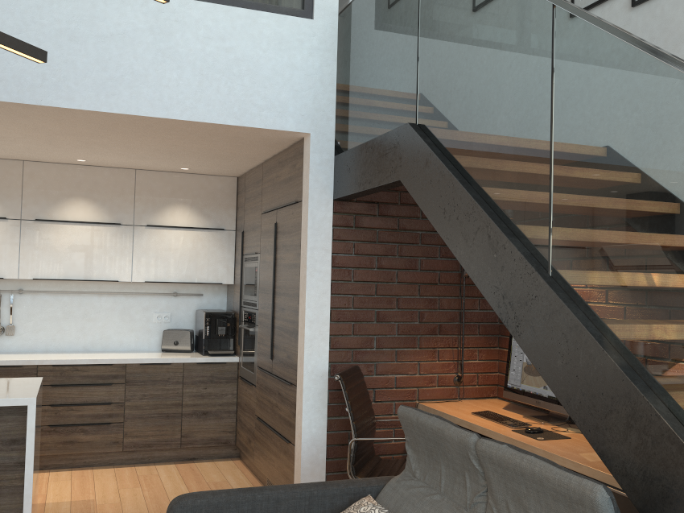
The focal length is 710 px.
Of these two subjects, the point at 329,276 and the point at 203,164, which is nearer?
the point at 329,276

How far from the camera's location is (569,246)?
2.33 m

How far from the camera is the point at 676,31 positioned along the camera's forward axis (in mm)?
3426

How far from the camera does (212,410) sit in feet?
19.4

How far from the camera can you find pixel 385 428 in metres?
4.47

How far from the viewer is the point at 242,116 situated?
4.20 meters

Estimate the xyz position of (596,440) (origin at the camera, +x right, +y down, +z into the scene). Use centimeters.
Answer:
(75, 54, 211)

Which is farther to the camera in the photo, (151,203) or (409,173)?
(151,203)

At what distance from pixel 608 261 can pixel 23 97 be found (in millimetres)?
3101

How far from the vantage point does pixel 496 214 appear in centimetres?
274

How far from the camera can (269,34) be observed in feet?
14.0

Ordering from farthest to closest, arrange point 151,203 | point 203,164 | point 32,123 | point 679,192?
point 151,203, point 203,164, point 32,123, point 679,192

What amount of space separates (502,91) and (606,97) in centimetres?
60

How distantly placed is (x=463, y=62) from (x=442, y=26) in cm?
30

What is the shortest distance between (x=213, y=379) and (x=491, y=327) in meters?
2.42

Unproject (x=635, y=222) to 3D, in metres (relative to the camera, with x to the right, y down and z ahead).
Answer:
(0.85, -0.10, 2.05)

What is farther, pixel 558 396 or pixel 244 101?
pixel 244 101

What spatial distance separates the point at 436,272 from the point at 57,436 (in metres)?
3.19

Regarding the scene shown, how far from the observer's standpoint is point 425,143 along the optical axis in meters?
3.24

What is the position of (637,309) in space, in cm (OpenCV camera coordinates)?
(84, 15, 203)

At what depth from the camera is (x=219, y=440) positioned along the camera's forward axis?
233 inches

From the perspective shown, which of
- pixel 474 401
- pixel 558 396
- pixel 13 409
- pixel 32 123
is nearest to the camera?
pixel 558 396

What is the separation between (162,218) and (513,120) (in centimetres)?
404
